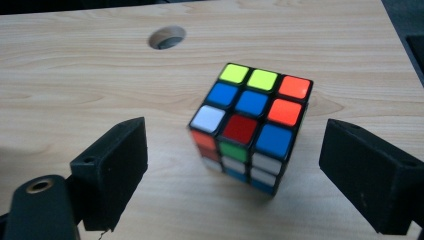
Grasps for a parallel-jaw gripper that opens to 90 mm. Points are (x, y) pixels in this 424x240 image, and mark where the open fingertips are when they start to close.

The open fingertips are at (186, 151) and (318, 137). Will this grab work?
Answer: Yes

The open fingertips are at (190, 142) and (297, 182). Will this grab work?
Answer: Yes

